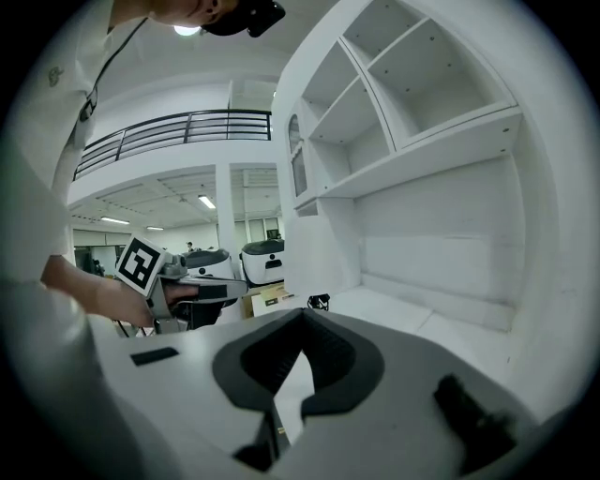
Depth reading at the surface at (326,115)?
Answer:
48 centimetres.
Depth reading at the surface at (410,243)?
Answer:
50 centimetres.
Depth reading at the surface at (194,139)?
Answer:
191 centimetres.
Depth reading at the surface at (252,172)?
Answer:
269 centimetres.
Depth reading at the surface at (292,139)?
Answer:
81 centimetres.
